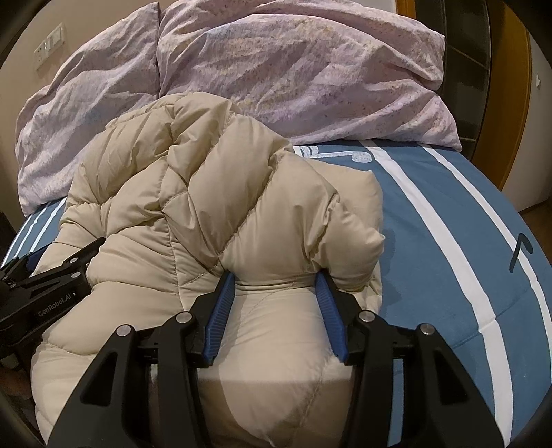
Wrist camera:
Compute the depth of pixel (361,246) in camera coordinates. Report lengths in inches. 3.6 inches
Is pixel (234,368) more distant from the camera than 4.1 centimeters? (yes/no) Yes
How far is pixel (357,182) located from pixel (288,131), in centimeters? 21.6 centimeters
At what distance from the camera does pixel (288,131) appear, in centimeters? 29.3 centimeters
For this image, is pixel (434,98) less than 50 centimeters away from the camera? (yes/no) Yes
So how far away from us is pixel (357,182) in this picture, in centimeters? 11.1 centimeters
